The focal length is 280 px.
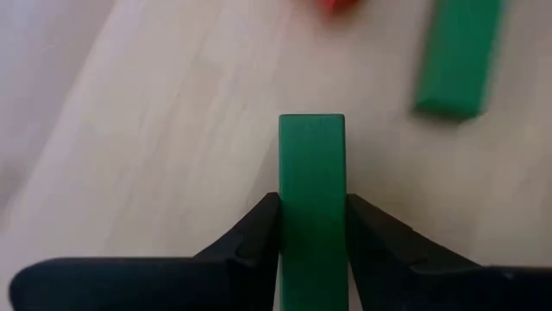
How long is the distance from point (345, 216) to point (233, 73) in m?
0.08

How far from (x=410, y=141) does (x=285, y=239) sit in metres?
0.07

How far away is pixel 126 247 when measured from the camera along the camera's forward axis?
12.1 cm

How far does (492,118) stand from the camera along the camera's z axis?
0.12 m

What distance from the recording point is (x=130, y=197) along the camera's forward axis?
0.404 ft

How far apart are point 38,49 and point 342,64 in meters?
0.14

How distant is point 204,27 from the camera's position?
12.9 centimetres

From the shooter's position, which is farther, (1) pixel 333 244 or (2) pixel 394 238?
(1) pixel 333 244

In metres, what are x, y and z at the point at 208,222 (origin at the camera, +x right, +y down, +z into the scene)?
(-0.031, 0.028, 0.122)

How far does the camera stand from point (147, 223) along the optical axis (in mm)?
122

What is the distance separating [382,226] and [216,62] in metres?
0.10

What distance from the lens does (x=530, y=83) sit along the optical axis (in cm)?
12.4

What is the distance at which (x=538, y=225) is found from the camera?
119 mm

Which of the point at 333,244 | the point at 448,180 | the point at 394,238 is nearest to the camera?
the point at 394,238

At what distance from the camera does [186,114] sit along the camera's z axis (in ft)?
0.41

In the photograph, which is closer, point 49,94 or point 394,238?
point 394,238

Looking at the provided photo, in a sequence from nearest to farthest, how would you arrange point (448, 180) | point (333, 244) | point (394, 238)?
point (394, 238) < point (333, 244) < point (448, 180)

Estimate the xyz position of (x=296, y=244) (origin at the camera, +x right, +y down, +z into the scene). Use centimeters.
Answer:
(0.6, 2.9, 9.4)

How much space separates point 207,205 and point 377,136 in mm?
81

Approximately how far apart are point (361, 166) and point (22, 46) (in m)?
0.17

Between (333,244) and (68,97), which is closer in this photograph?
(333,244)

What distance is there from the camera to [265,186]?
123 millimetres

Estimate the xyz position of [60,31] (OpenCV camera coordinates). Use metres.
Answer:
(-0.102, -0.060, 0.130)
